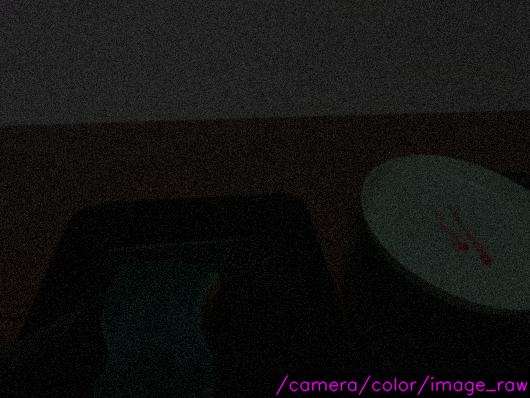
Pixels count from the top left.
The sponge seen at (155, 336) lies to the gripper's left.
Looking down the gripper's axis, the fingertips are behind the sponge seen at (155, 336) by 12 cm.
